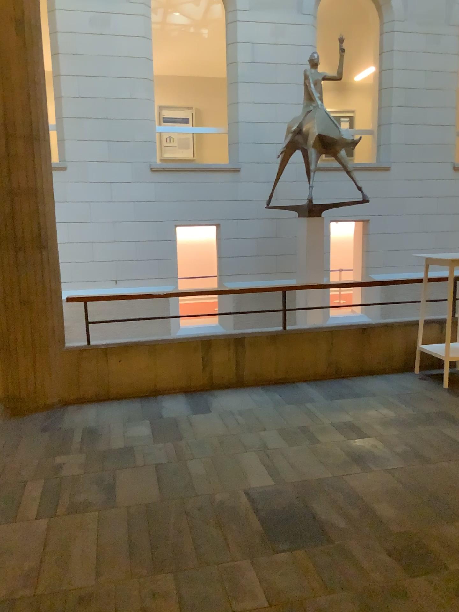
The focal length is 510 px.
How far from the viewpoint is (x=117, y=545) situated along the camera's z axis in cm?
244

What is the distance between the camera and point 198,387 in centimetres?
472

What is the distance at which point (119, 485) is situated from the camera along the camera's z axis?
9.83 ft

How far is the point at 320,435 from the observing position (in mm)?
3648

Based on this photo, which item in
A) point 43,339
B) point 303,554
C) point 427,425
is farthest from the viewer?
point 43,339

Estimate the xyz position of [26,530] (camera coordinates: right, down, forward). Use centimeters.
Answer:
(-102, 117, 257)

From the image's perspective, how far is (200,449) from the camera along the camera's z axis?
11.4ft

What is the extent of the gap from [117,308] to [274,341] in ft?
4.98

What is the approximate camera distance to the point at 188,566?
2275 millimetres

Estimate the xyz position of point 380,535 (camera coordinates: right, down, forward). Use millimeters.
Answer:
(738, 1150, 2473)

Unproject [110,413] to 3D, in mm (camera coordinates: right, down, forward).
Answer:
(-971, 936, 4160)

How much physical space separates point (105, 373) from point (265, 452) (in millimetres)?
1773

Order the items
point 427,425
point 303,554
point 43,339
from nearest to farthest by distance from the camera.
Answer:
point 303,554
point 427,425
point 43,339

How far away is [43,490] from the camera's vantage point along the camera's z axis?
297 centimetres

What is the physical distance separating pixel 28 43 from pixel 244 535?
381cm

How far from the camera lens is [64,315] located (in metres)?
4.43

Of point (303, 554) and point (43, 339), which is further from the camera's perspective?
point (43, 339)

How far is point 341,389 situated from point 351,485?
1.75 m

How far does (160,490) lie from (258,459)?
0.70 m

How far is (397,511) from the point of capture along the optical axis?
2668 mm

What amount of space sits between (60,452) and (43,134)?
2468mm

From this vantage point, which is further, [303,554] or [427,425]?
[427,425]
